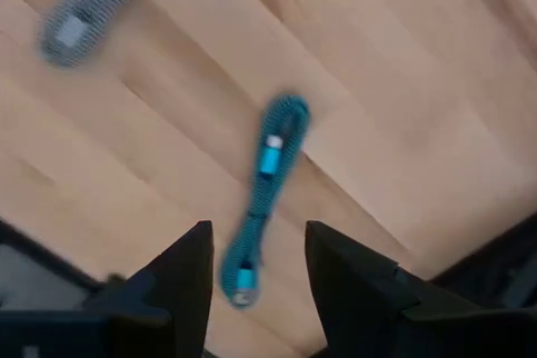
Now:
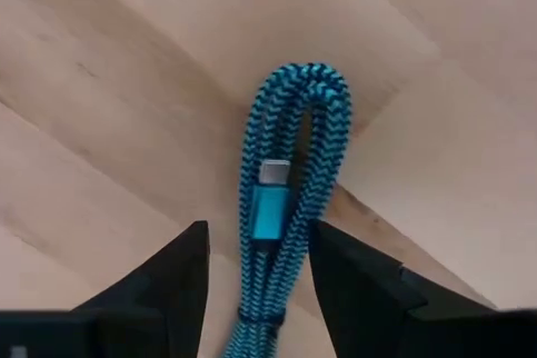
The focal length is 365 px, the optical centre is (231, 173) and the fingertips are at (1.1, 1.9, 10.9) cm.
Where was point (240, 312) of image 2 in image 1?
[249, 212]
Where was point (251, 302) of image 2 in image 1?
[256, 206]
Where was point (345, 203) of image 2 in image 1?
[304, 159]
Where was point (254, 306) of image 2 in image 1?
[257, 208]
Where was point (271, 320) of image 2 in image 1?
[264, 214]
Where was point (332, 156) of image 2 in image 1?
[301, 136]
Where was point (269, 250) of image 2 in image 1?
[268, 177]
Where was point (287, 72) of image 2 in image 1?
[284, 102]
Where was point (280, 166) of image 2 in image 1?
[277, 140]
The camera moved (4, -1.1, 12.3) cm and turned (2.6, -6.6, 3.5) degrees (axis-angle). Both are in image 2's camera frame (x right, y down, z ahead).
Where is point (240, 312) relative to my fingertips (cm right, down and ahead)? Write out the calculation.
In image 1: (249, 212)
Lens distortion: small
With the camera's turn undone = (249, 212) rotated by (-2.6, 6.6, -3.5) degrees = (295, 227)
Parallax in y = 227 - 312 = -85 px
Pixels from centre = 227 - 173 = 54 px
Depth = (focal length * move down - pixels from centre * move ahead) / parallax = (365 * (-1.1) - 54 * 12.3) / (-85) = (-401.5 - 664.2) / (-85) = -1065.7 / (-85) = 12.5 cm
Right of the camera = (x - centre x) * depth / focal length = (240 - 231) * 12.5 / 365 = 0.3 cm
Down from the camera = (y - centre y) * depth / focal length = (312 - 173) * 12.5 / 365 = 4.8 cm
Offset = (right, down, depth) - fingertips = (0.3, 4.8, 12.5) - (1.1, 1.9, 10.9) = (-0.8, 2.9, 1.6) cm
Is that point where the fingertips would close? no
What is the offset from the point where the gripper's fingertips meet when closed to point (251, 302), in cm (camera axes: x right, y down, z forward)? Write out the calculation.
In image 1: (256, 206)
Lens distortion: small
With the camera's turn undone = (256, 206) rotated by (-2.6, 6.6, -3.5) degrees = (302, 220)
Parallax in y = 220 - 302 = -82 px
Pixels from centre = 220 - 173 = 47 px
Depth = (focal length * move down - pixels from centre * move ahead) / parallax = (365 * (-1.1) - 47 * 12.3) / (-82) = (-401.5 - 578.1) / (-82) = -979.6 / (-82) = 11.9 cm
Right of the camera = (x - centre x) * depth / focal length = (251 - 231) * 11.9 / 365 = 0.7 cm
Down from the camera = (y - centre y) * depth / focal length = (302 - 173) * 11.9 / 365 = 4.2 cm
Offset = (right, down, depth) - fingertips = (0.7, 4.2, 11.9) - (1.1, 1.9, 10.9) = (-0.4, 2.3, 1.0) cm
Is that point where the fingertips would close? no
